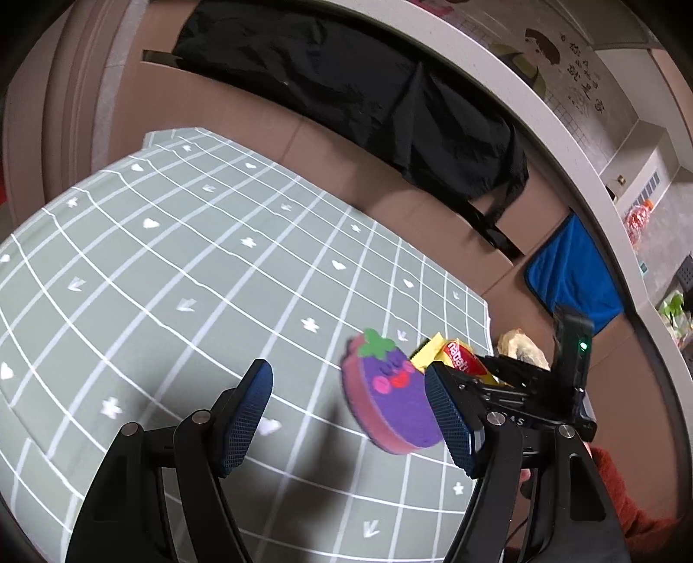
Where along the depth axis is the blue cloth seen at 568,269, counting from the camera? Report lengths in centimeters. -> Approx. 38.2cm
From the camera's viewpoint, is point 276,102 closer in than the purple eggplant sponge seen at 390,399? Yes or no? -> No
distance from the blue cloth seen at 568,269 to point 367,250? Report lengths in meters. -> Approx. 0.399m
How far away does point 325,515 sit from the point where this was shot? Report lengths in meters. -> Approx. 0.131m
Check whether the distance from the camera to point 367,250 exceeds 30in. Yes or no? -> No
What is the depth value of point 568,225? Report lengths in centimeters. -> Approx. 33.4cm
